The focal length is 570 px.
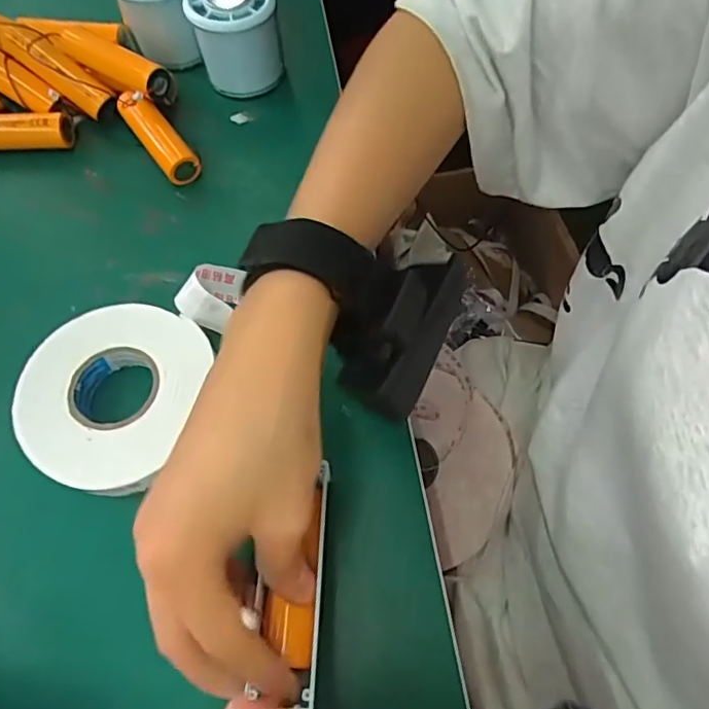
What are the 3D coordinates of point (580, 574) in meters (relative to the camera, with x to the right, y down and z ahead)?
(0.138, 0.133, 0.348)

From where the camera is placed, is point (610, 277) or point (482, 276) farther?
point (482, 276)

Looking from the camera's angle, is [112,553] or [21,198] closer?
[112,553]

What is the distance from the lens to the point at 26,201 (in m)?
0.373

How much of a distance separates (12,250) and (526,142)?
307 mm

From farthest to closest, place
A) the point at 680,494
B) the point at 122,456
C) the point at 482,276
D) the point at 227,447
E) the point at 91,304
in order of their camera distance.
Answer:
the point at 482,276 > the point at 91,304 > the point at 122,456 > the point at 680,494 > the point at 227,447

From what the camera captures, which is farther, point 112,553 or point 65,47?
point 65,47

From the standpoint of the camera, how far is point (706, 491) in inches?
8.52

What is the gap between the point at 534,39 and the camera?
0.247 m

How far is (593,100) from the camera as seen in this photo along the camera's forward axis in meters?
0.253

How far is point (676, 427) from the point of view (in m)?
0.225

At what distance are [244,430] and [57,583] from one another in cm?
14.9

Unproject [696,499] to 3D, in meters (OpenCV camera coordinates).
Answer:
(0.134, 0.056, 0.219)

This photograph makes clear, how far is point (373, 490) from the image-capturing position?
0.977 ft

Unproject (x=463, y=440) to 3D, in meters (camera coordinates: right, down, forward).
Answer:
(0.086, 0.066, 0.446)

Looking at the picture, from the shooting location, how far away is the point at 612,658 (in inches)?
13.71

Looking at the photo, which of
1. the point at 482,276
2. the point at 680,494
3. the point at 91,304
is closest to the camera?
the point at 680,494

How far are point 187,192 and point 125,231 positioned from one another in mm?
46

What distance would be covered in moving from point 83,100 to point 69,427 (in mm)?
224

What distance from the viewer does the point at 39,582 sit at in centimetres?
28.3

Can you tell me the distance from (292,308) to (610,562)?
0.814 feet

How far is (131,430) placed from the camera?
0.944ft

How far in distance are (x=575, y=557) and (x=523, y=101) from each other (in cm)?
26.2
